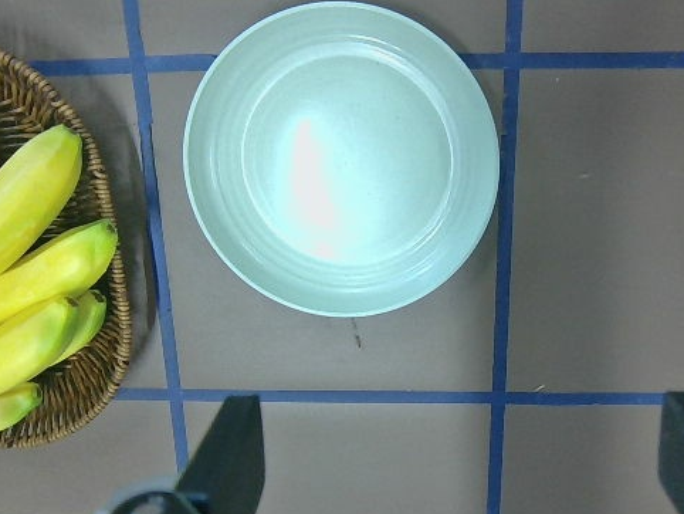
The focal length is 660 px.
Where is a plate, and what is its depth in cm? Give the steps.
Pixel: (342, 145)
Opposite edges: (183, 159), (498, 159)
Span in the image = 498 - 183 = 315 px
Physical span ≈ 19.7 cm
Distance from the camera = focal length * physical span / span in the image = 660 * 19.7 / 315 = 41.3 cm
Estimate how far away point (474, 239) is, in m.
0.426
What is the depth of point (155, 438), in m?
0.505
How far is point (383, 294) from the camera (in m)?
0.443
